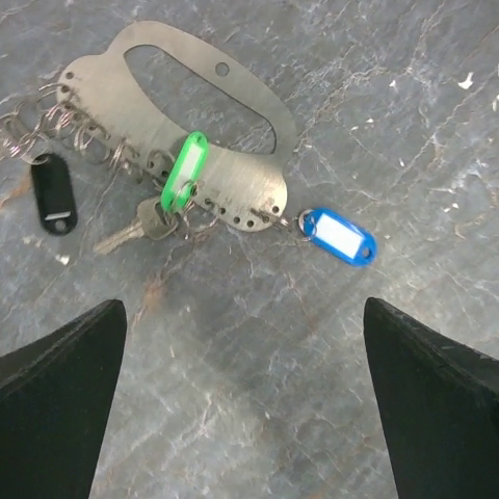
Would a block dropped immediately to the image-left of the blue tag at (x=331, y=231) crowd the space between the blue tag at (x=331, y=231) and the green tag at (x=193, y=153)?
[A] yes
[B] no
A
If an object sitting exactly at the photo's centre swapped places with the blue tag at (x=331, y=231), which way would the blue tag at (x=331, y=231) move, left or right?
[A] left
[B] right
A
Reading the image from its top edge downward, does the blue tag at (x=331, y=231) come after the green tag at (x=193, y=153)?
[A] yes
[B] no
A
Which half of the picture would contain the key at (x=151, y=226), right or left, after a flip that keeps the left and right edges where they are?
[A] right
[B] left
B
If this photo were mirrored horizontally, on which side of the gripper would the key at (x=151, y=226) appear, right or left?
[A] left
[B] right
B
